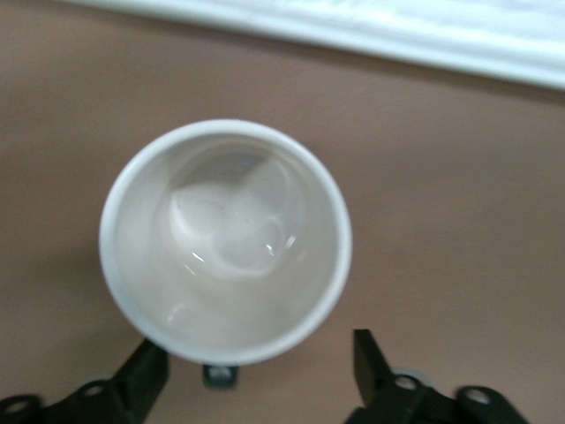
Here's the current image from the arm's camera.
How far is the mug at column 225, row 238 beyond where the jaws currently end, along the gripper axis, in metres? 0.033m ahead.
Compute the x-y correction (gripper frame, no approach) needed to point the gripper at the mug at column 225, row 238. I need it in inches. Move the gripper 0.9in left and 1.7in up.
